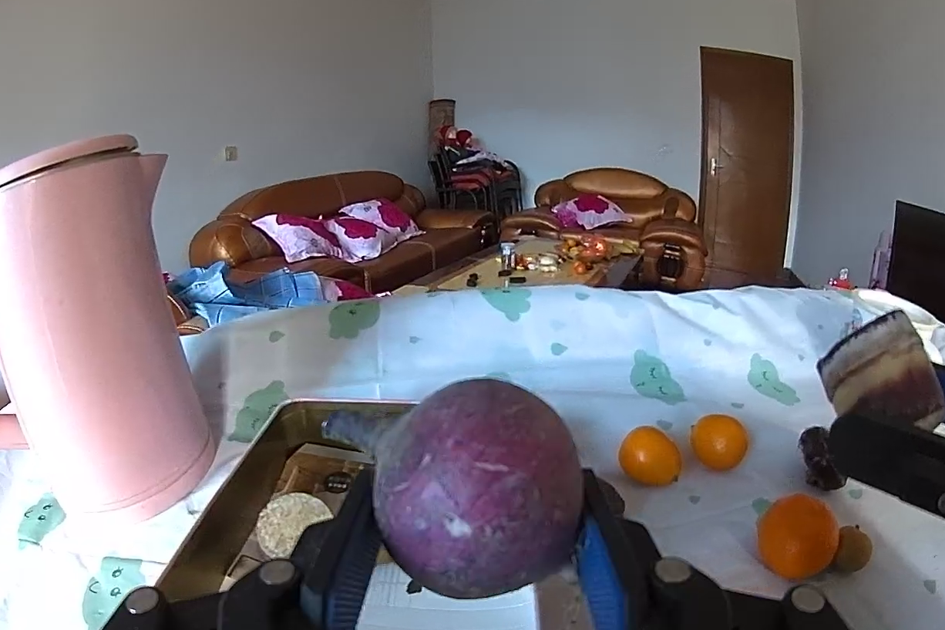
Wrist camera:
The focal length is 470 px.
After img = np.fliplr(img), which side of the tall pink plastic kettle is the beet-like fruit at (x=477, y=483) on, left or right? Left
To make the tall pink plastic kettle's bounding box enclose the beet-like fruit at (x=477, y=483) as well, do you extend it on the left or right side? Right
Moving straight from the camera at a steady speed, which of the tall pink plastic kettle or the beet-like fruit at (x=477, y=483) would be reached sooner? The beet-like fruit
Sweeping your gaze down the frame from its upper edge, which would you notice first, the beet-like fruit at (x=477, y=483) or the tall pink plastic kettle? The tall pink plastic kettle
